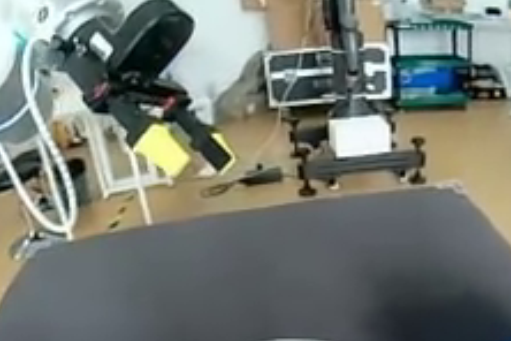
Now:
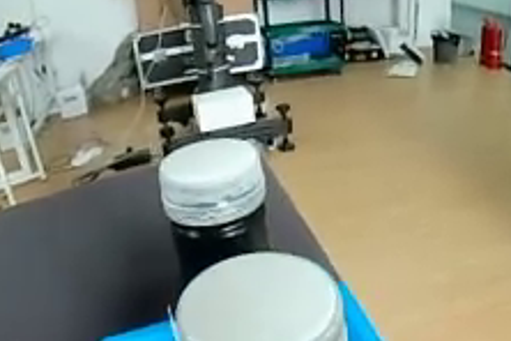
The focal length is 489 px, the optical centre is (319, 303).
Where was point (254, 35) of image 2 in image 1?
[384, 64]
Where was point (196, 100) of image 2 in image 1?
[334, 124]
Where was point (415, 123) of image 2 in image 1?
out of view
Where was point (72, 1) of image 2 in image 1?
[202, 12]
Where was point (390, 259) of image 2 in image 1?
out of view
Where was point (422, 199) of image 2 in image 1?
out of view
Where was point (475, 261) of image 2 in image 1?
out of view
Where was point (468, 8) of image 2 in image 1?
out of view
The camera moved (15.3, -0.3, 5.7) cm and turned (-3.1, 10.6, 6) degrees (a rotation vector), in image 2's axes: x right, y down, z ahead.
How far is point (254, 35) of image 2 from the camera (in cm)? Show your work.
Same point in image 1: (384, 64)
Lens distortion: too large to triangulate
Estimated depth ~ 310.2 cm
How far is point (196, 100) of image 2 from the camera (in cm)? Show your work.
Same point in image 1: (334, 124)
Lens distortion: too large to triangulate
Estimated depth ~ 225.6 cm
